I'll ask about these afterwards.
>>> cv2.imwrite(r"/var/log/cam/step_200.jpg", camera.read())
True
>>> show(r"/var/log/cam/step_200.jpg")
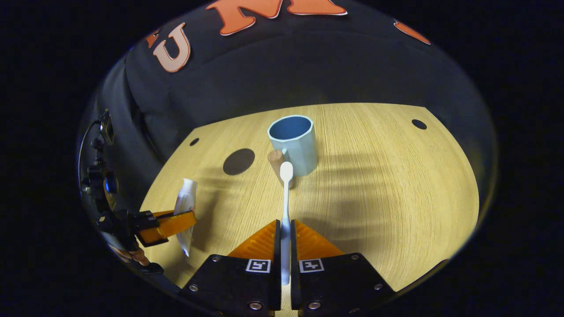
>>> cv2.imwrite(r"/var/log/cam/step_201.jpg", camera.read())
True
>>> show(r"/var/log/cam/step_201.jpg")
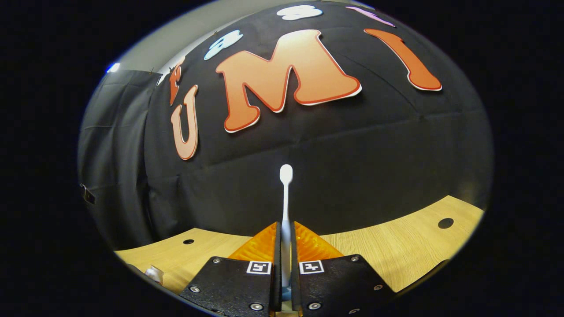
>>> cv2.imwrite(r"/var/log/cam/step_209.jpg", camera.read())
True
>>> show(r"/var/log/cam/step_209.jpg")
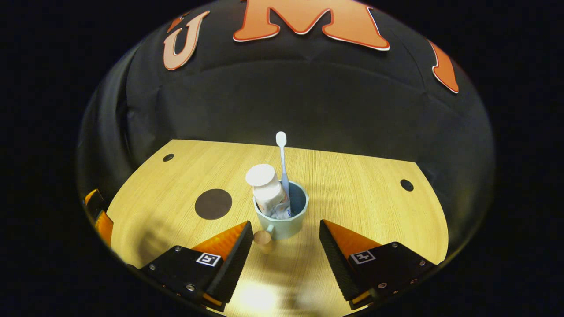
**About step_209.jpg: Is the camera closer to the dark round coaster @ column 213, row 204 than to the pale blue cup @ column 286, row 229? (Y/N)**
N.

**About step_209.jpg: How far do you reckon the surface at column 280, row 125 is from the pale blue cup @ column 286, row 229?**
0.316 meters.

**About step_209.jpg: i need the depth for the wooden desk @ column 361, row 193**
0.292 meters.

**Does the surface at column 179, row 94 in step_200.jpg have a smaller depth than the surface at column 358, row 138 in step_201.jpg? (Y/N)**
N.

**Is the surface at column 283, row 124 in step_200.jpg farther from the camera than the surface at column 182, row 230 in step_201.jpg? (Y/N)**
N.

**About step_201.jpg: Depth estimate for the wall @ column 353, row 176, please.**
0.286 meters.

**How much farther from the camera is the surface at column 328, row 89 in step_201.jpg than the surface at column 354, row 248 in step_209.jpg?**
0.176 meters.

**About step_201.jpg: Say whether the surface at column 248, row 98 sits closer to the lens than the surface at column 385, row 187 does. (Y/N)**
N.

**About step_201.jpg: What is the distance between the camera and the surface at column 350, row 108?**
0.253 meters.

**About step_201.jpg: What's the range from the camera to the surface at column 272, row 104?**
0.304 meters.

